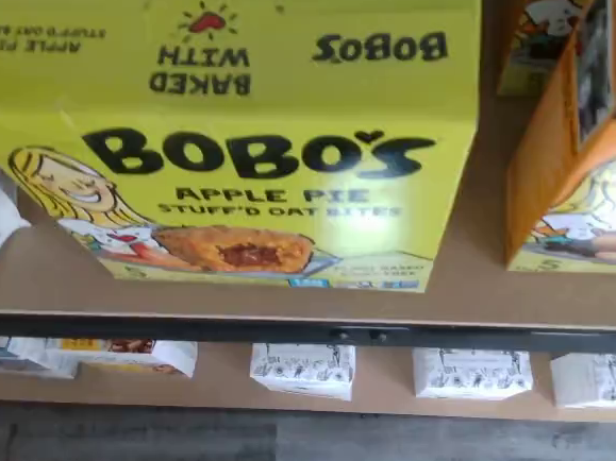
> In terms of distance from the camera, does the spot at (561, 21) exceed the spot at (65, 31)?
yes
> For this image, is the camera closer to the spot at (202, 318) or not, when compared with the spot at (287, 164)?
no
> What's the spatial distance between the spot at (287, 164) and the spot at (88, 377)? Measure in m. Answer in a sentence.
My estimate is 0.863 m.
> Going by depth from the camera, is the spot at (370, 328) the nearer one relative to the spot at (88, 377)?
yes
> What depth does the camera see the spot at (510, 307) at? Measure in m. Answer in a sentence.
It's roughly 0.304 m from the lens.
